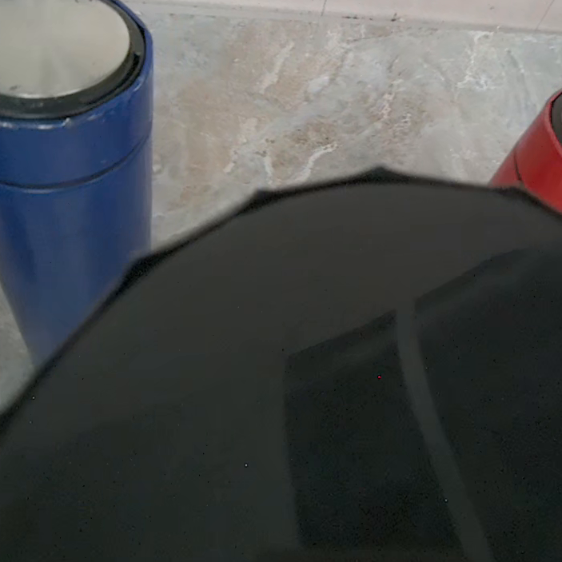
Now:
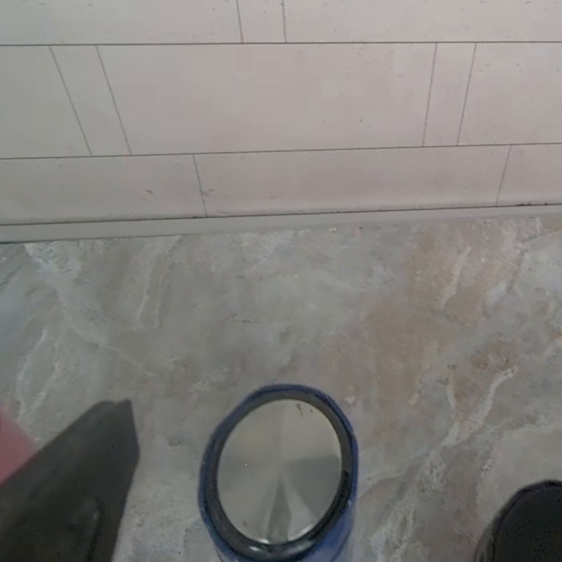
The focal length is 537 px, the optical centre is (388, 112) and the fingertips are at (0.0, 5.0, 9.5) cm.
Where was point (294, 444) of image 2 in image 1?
[65, 27]
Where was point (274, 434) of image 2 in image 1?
[42, 18]
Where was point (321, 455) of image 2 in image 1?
[107, 39]
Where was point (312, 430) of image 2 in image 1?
[90, 19]
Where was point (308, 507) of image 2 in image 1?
[80, 75]
